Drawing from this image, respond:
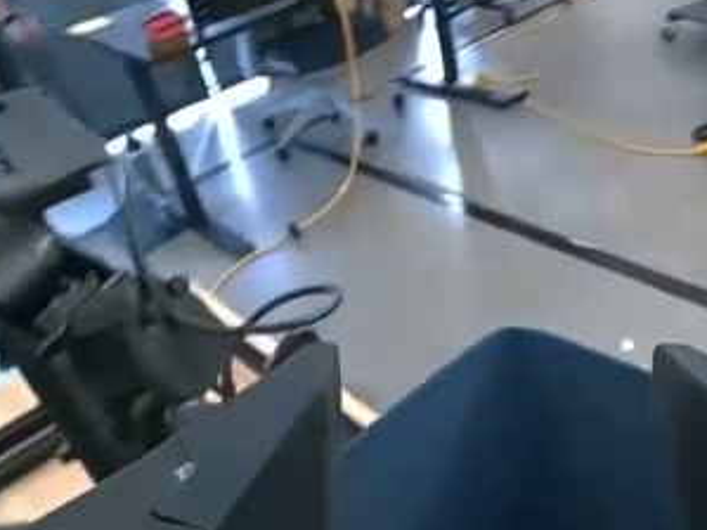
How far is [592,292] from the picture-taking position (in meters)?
2.222

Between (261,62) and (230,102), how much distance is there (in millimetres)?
559

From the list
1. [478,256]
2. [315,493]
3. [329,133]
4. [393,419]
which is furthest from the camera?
[329,133]

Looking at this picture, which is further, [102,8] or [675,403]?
[102,8]

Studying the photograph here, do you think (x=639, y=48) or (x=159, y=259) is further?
(x=639, y=48)

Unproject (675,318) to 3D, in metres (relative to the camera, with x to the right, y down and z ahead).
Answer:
(0.895, 0.148, 2.055)

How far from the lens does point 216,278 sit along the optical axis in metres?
2.736

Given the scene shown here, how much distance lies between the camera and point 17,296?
0.464 meters

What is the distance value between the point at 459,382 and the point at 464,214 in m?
2.336

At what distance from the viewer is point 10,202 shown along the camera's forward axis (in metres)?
1.158

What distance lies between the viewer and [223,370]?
0.469 metres

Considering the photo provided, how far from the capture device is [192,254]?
2.912 m

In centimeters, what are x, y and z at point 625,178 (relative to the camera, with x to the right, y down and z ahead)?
(98.7, -31.3, 268.7)

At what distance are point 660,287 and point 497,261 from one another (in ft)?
1.711

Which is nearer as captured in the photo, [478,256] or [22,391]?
[22,391]

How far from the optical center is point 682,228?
2365 mm

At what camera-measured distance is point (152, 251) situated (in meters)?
3.001

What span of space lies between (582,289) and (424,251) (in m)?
0.576

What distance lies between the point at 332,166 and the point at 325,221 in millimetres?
431

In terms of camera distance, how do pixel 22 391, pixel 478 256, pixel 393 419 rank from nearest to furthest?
pixel 393 419 < pixel 22 391 < pixel 478 256

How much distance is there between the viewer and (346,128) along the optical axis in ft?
11.472

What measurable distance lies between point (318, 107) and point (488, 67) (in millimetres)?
883

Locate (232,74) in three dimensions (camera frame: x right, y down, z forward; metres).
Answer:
(-0.589, -0.954, 3.906)
